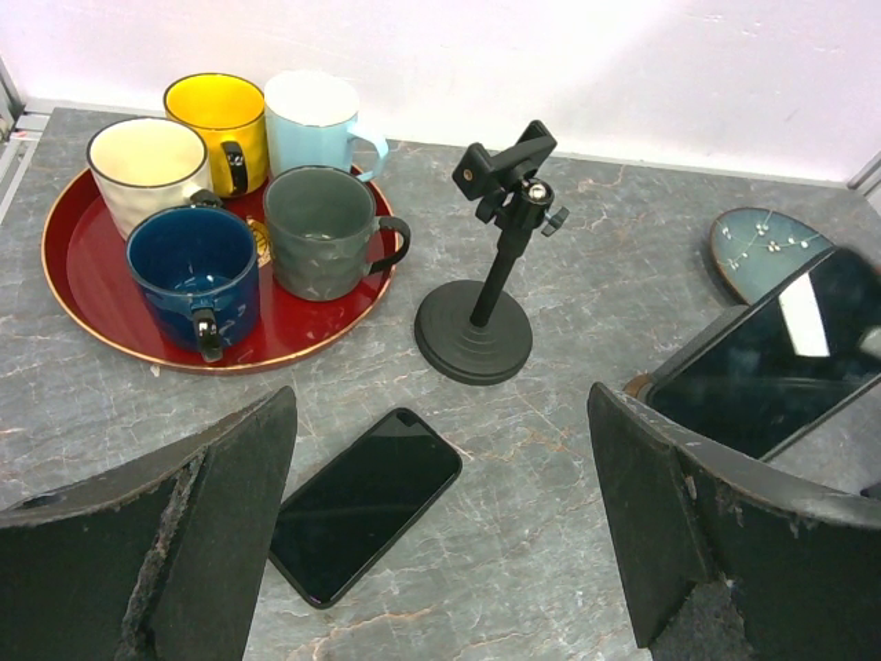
Pushing the red tray seen at 90,281 from its right side in the image, would it travel toward the middle or the edge of the photo?
Answer:
the edge
Is the left half of the image free of the part of the red tray seen at 90,281?
Answer:
no
